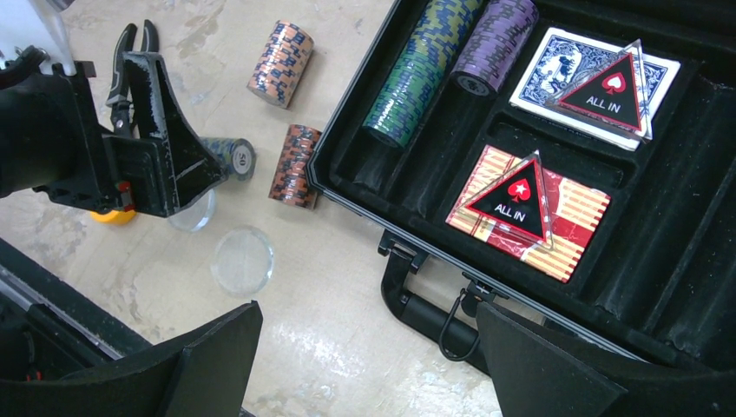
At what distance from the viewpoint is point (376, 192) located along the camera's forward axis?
0.31 m

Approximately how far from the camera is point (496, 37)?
270 millimetres

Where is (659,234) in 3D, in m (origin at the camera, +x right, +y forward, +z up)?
(0.191, 0.250, -0.015)

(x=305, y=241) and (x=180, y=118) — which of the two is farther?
(x=305, y=241)

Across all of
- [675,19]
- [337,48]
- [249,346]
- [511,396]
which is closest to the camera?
[511,396]

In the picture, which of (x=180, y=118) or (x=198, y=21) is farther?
(x=198, y=21)

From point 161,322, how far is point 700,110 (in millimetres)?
491

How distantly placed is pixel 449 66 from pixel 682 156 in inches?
6.96

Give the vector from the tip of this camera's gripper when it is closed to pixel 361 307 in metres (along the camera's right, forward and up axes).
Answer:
(-0.009, 0.171, -0.044)

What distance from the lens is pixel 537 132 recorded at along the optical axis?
282 millimetres

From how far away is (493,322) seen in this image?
12.4cm

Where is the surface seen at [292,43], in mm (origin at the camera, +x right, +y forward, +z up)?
(-74, 339, 153)

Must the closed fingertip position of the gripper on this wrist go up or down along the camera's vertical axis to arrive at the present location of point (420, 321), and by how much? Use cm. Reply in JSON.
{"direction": "down", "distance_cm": 4.5}

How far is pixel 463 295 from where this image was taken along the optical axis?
275 mm

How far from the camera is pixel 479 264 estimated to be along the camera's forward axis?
254 mm

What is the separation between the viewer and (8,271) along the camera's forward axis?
1.506 feet

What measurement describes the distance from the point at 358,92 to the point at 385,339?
0.20 metres

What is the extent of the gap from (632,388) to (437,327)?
0.734 feet

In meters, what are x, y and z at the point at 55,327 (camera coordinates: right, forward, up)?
(-0.352, 0.409, -0.125)

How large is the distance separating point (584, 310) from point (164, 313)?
375 mm

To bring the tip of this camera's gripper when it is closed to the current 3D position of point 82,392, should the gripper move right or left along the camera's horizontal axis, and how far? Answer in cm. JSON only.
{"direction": "left", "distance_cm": 4.0}

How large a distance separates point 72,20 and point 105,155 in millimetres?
413

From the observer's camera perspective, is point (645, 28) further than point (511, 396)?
Yes

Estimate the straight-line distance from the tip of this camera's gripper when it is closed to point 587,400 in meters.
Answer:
0.09

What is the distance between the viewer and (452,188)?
0.28 m

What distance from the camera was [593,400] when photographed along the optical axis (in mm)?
70

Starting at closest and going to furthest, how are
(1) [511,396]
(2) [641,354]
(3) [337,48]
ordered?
(1) [511,396], (2) [641,354], (3) [337,48]
